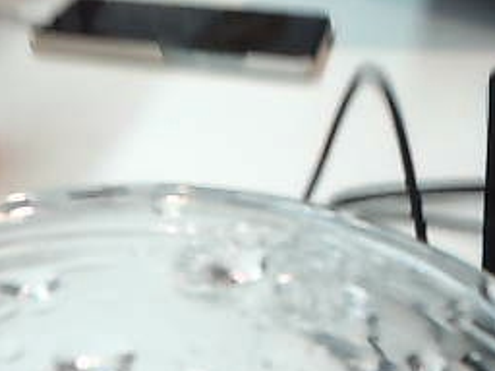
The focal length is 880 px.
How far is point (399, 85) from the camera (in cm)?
46.3
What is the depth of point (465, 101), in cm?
44.8
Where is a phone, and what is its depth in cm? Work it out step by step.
Position in the image: (128, 28)
Edge pixels: (49, 24), (329, 46)
Apparent span = sqrt((329 - 49)^2 + (46 - 24)^2) = 281 px
Actual span ≈ 15.9 cm
Depth = focal length * actual span / apparent span = 880 * 15.9 / 281 = 49.8 cm
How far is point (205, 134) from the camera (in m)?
0.415
